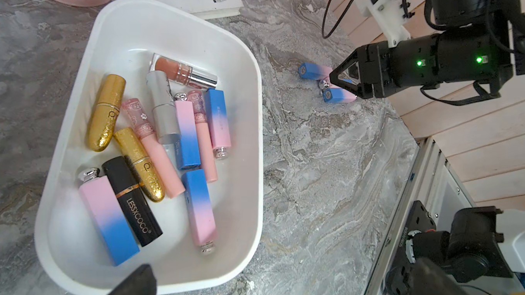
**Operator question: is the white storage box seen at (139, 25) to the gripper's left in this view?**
yes

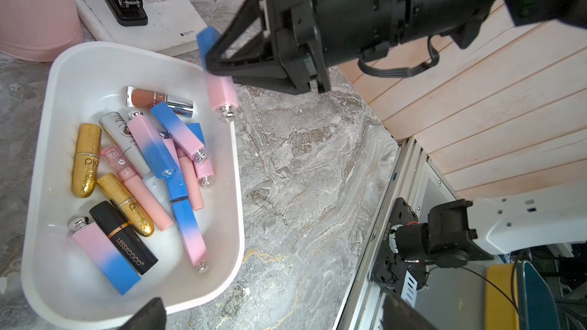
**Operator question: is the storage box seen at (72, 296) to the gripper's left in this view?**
yes

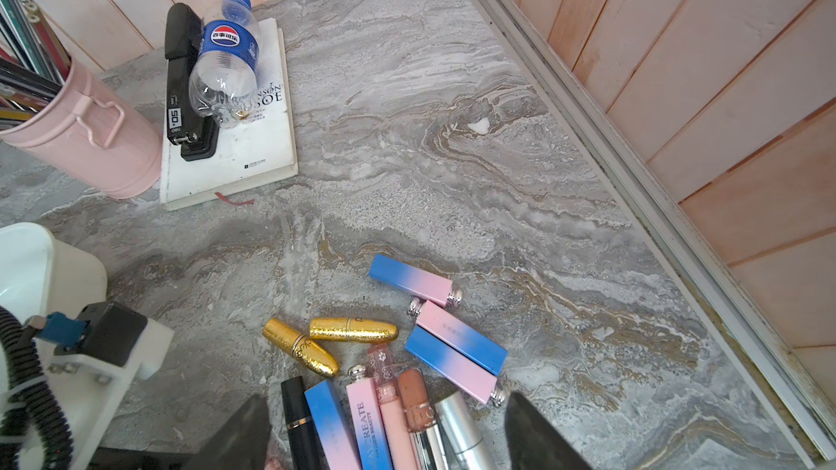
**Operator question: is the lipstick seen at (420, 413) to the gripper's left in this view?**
no

